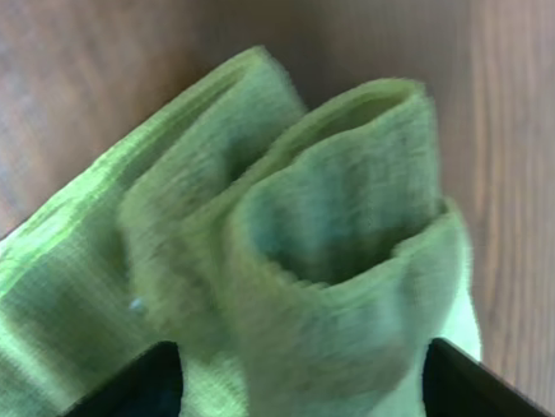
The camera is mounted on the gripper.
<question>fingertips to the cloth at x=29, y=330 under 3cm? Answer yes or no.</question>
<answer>No</answer>
